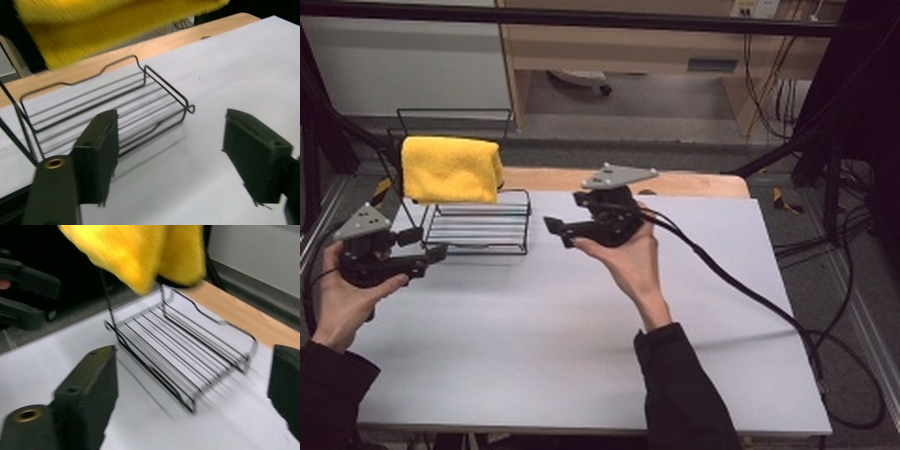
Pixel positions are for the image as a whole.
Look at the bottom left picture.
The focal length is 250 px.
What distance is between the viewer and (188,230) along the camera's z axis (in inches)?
8.03

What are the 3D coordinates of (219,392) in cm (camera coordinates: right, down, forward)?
(9.9, 7.9, 35.5)

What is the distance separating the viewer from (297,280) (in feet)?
4.413

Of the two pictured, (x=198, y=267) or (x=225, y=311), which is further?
(x=225, y=311)

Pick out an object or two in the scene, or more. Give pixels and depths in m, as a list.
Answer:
- rack [187, 356]: 0.417 m

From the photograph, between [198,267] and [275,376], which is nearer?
[275,376]

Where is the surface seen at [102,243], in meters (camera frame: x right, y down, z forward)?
(-0.039, -0.078, 0.216)

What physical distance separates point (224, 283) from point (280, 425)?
1.524 meters

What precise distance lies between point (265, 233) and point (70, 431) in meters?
1.597

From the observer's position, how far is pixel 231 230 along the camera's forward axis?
5.132 feet

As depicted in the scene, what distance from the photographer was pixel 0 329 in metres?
1.450

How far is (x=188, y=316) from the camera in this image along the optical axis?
498 mm

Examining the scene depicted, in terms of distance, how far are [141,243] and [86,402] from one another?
0.160 metres

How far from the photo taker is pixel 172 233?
20.7 cm

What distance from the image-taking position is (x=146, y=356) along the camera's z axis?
426 millimetres

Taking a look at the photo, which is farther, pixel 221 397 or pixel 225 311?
pixel 225 311

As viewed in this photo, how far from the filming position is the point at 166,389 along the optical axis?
370 millimetres

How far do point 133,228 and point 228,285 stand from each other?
5.307 ft
